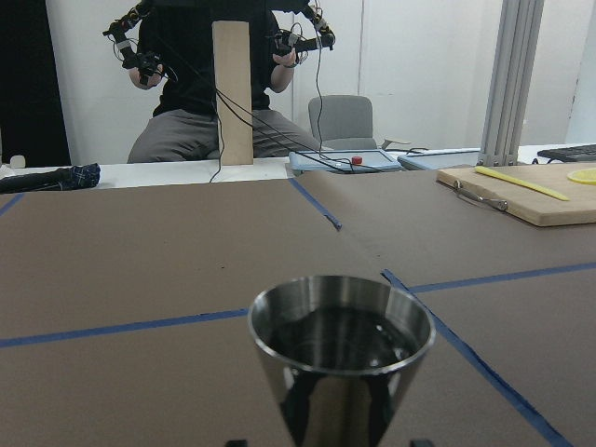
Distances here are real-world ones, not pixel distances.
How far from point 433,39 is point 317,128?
1015 millimetres

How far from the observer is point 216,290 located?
368 mm

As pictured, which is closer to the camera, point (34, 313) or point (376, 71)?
point (34, 313)

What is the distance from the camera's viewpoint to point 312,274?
39.7 cm

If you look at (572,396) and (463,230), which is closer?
(572,396)

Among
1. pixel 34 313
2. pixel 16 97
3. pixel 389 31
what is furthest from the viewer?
pixel 389 31

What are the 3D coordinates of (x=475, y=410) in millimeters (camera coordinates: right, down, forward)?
(99, 103, 242)

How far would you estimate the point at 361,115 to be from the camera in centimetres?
256.7

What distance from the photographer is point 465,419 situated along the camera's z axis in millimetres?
235

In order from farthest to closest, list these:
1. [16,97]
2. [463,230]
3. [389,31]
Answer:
[389,31]
[16,97]
[463,230]

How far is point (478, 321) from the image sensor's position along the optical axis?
32.6 centimetres

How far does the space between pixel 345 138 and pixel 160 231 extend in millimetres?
2160

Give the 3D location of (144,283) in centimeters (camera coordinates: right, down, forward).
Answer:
(-13.5, 5.1, 38.0)

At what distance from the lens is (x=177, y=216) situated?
54.5 cm

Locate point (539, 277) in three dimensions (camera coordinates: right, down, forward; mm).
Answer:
(221, 47, 396)

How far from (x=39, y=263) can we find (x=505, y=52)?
74.6 centimetres

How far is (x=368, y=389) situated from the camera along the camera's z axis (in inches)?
3.86

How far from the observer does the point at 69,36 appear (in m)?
2.17

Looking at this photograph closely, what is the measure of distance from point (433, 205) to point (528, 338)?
1.021ft

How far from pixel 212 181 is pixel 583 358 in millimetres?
965

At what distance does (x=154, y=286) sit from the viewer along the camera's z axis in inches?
14.76

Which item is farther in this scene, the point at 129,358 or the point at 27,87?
the point at 27,87

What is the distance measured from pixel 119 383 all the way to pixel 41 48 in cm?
232.8
